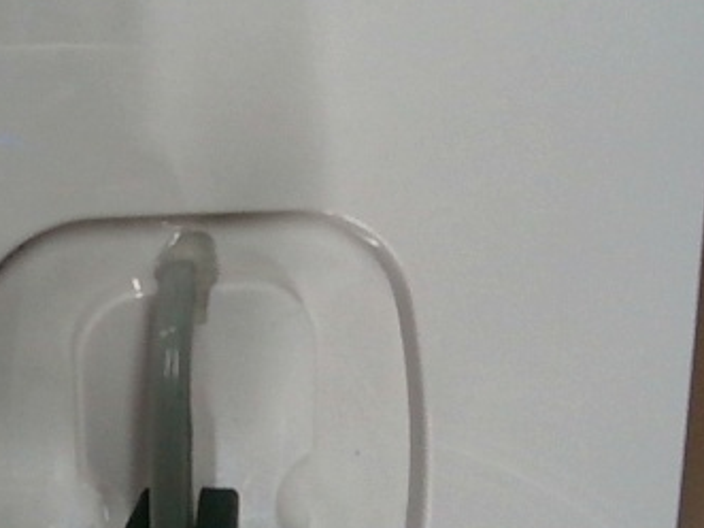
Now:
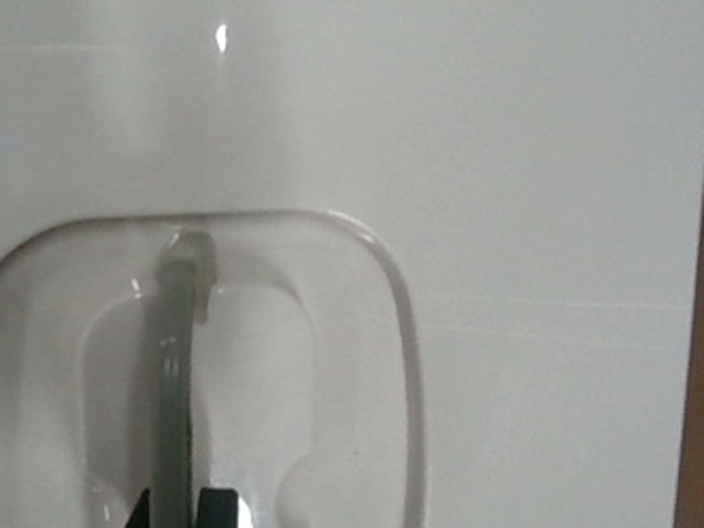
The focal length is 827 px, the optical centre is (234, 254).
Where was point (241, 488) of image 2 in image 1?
moved
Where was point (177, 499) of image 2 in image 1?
on the gripper
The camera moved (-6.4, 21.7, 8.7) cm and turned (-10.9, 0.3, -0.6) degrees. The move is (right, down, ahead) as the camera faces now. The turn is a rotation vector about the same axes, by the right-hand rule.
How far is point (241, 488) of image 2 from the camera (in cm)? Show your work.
In image 1: it moved, so can't triangulate
Depth by eye ~ 18.0 cm
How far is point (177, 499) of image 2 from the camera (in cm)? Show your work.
In image 1: it moves with the camera, so can't triangulate
Depth by eye ~ 11.1 cm
